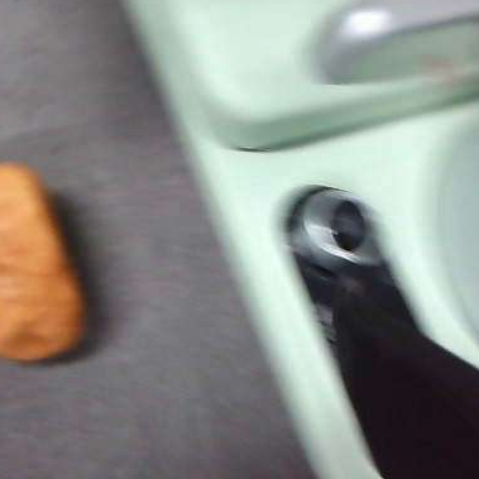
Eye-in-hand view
Question: Need the left-right offset of the potato wrt the fingertips.
[A] 68 millimetres to the left [B] 68 millimetres to the right
Answer: A

Question: Is the potato still farther away than 80 millimetres along the line the tool tip is pointing?
[A] Yes [B] No
Answer: A

